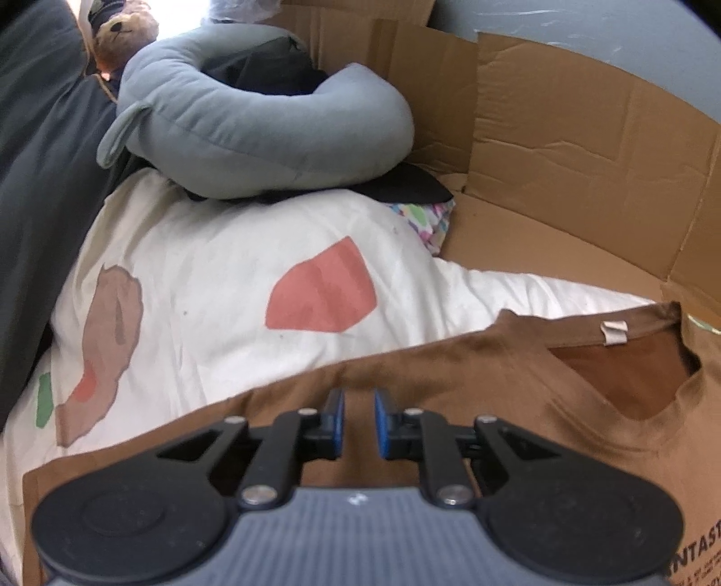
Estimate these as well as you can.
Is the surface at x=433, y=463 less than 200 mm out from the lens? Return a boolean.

True

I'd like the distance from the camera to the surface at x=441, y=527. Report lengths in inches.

About 2.0 in.

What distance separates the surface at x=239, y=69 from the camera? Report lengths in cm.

Its depth is about 22.2 cm.

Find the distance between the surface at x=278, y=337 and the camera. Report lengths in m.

Its depth is about 0.187 m.

